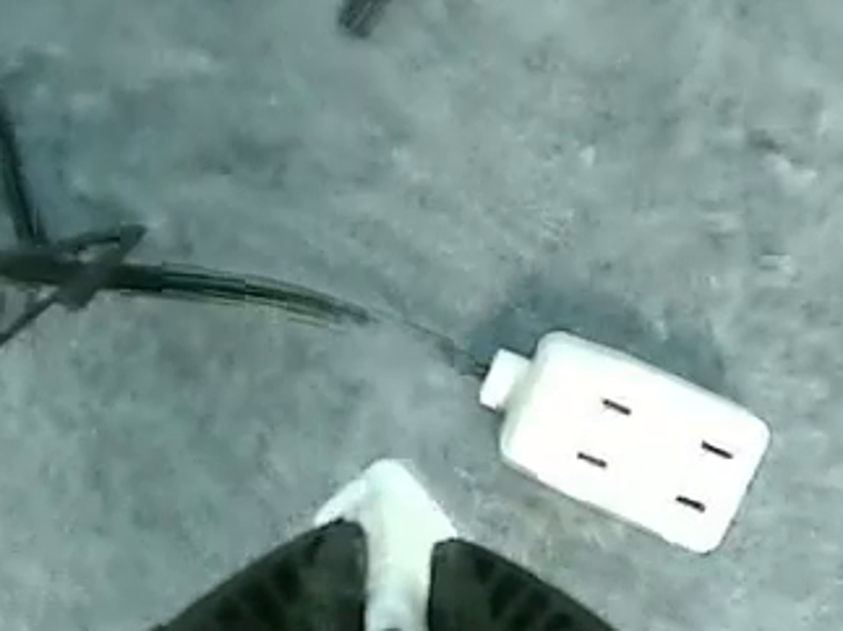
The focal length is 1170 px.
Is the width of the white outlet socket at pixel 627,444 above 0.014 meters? Yep
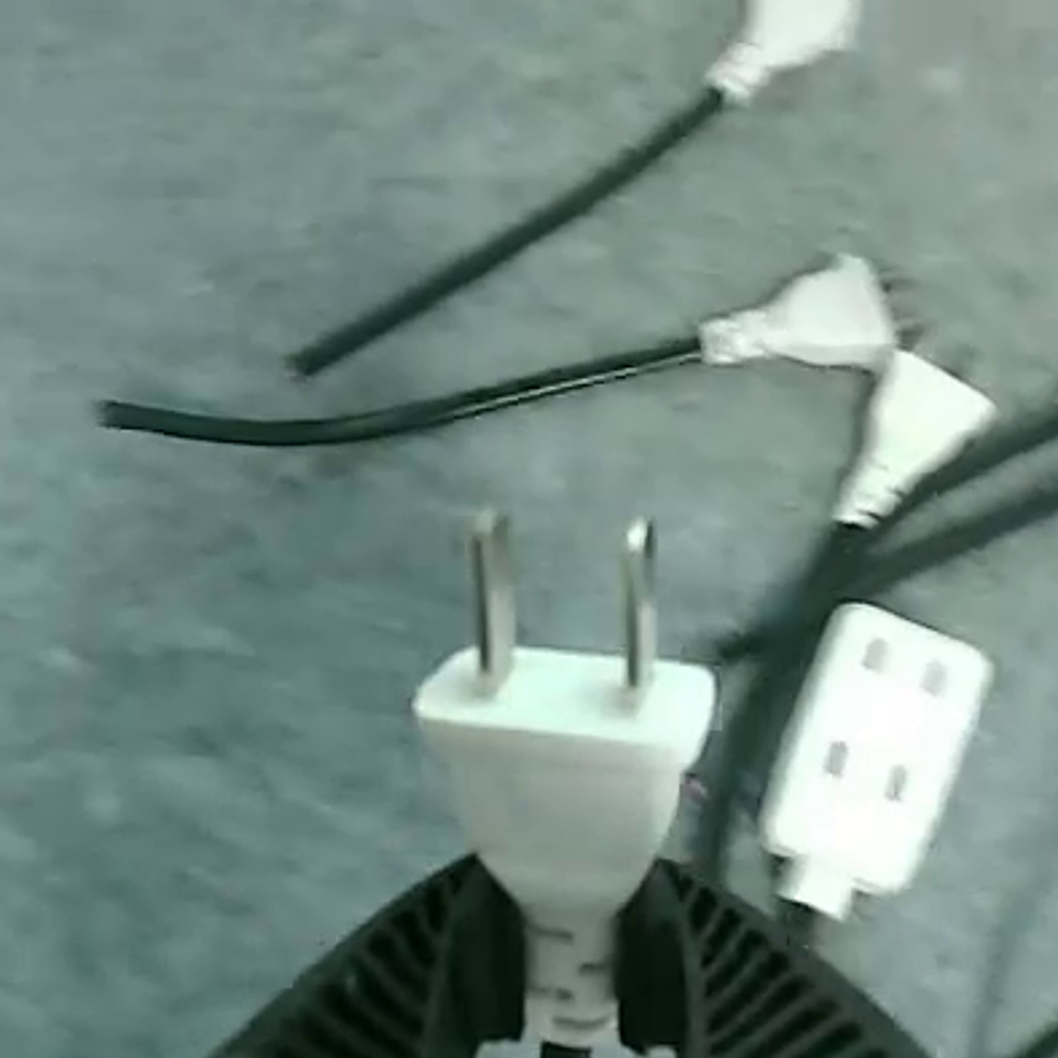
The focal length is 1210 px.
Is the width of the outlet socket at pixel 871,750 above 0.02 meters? Yep
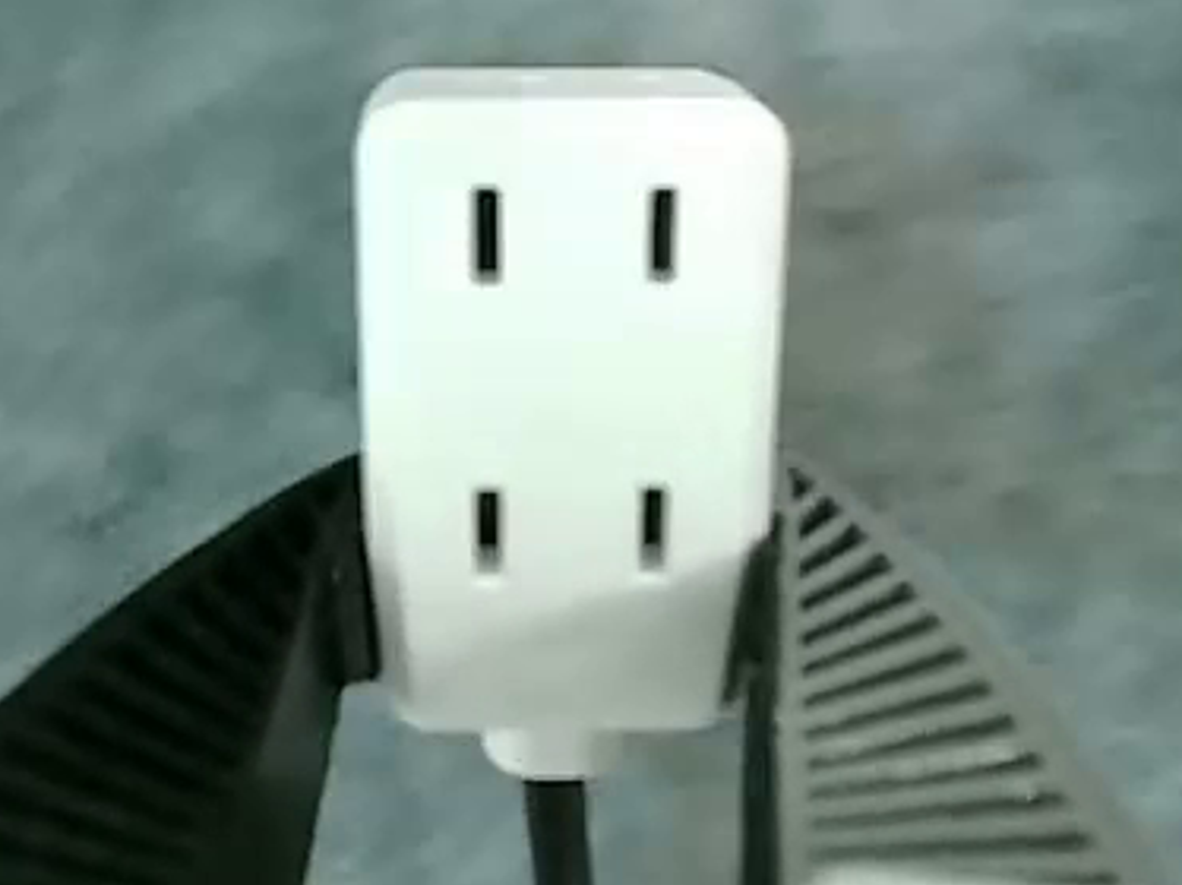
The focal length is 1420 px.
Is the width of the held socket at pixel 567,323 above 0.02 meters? Yep
